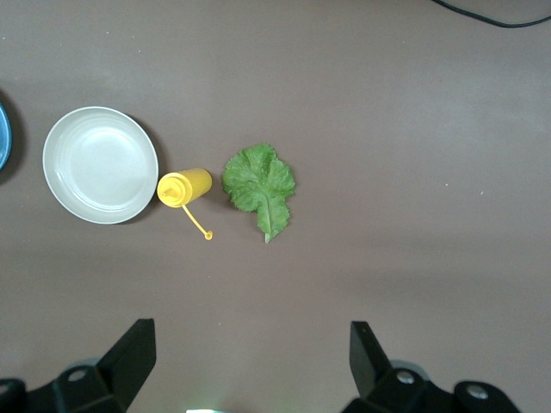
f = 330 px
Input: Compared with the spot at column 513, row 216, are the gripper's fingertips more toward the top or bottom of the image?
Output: The gripper's fingertips are closer to the bottom edge than the spot at column 513, row 216.
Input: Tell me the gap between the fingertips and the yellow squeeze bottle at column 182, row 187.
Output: The fingertips are 0.308 m from the yellow squeeze bottle at column 182, row 187.
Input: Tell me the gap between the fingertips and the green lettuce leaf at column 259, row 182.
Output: The fingertips are 0.418 m from the green lettuce leaf at column 259, row 182.
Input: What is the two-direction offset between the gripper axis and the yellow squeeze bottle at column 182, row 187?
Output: The in-plane displacement from the gripper axis to the yellow squeeze bottle at column 182, row 187 amounts to 0.111 m left and 0.055 m up.
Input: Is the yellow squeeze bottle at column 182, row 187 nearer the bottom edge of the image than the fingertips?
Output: No.
